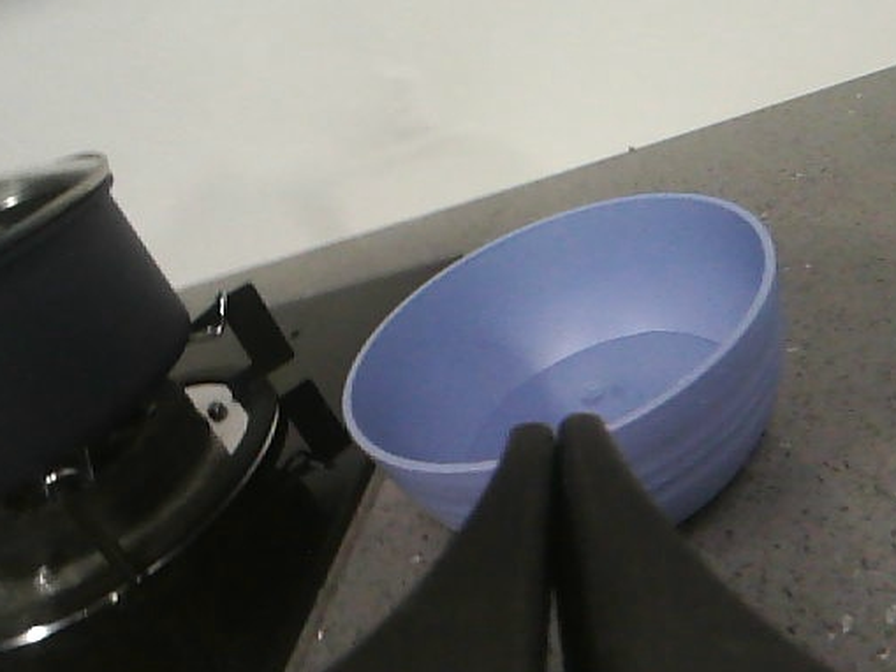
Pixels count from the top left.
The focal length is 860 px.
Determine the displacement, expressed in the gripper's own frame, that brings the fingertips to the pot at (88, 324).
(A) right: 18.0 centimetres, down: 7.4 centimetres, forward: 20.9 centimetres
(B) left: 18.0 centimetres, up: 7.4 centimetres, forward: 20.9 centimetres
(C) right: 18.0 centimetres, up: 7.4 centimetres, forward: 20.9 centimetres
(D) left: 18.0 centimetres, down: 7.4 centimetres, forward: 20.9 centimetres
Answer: D
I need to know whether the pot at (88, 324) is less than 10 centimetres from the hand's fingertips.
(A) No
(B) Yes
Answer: A
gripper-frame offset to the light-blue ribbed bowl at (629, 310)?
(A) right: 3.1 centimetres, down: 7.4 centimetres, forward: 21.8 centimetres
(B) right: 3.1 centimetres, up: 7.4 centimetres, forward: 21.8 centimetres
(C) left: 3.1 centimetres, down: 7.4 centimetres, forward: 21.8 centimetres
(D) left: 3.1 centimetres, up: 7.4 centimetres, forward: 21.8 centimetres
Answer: A
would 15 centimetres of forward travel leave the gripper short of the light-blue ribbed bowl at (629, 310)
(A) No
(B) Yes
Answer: B
